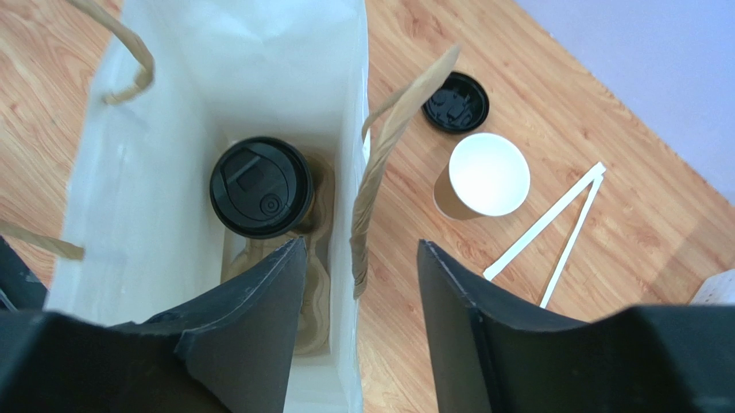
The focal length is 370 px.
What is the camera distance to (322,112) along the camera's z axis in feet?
0.98

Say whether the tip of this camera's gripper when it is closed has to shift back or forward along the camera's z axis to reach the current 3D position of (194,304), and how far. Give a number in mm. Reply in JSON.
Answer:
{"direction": "back", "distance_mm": 65}

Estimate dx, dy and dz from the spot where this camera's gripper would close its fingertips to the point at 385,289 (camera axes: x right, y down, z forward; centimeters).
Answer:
(2.7, 8.0, 27.6)

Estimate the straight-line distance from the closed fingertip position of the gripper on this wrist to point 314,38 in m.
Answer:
0.14

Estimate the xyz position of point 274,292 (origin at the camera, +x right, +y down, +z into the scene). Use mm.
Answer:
(-25, 24, 103)

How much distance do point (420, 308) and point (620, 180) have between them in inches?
13.36

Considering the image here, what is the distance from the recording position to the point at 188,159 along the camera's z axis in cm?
27.2

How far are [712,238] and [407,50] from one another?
0.50 meters

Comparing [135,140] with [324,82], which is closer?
[135,140]

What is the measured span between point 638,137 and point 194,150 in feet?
1.94

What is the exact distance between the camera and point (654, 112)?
1.702ft

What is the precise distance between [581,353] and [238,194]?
29.2cm

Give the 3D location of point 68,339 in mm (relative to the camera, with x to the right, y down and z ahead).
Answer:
(-30, 14, 37)

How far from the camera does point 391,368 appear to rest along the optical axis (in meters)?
0.41

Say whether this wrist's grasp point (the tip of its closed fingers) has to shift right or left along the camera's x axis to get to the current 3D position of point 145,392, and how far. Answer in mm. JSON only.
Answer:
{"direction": "left", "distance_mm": 29}

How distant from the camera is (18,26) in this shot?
440mm

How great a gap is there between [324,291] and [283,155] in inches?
5.73

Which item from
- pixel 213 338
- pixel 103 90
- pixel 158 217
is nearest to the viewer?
pixel 213 338

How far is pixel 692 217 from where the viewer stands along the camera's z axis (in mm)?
512

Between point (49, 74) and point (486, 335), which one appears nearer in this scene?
point (486, 335)

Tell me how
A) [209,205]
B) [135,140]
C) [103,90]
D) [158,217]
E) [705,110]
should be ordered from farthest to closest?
1. [705,110]
2. [209,205]
3. [158,217]
4. [135,140]
5. [103,90]

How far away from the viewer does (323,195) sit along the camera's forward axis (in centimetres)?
38.7

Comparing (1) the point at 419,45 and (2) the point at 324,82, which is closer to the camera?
(2) the point at 324,82

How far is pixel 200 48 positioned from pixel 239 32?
3.0 centimetres

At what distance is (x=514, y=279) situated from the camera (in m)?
0.45

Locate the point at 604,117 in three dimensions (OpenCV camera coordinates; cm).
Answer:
(35.0, -12.7, 53.2)

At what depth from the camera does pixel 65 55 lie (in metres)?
0.44
